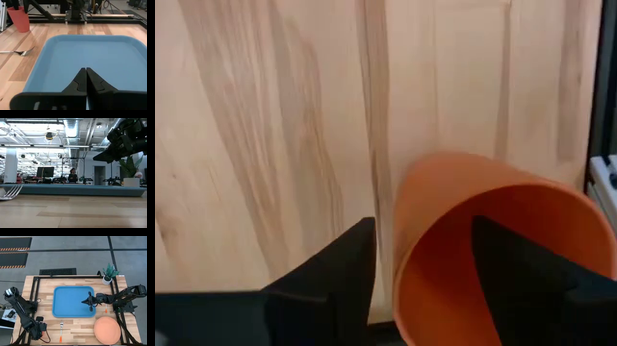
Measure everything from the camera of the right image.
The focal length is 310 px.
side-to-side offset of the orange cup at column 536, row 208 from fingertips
Right by 5.1 cm.
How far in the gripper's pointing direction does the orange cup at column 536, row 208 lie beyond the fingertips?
2.4 cm.
